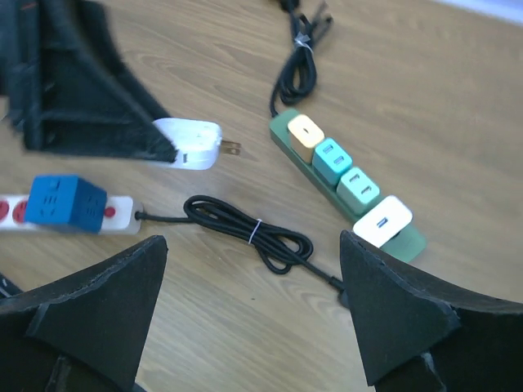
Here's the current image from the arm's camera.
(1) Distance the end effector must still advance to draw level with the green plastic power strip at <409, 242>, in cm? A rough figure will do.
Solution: 11 centimetres
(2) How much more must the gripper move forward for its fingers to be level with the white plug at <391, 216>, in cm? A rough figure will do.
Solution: 11 centimetres
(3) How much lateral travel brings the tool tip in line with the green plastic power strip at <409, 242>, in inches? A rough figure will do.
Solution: right: 7 inches
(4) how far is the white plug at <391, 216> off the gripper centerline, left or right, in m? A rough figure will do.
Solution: right: 0.13 metres
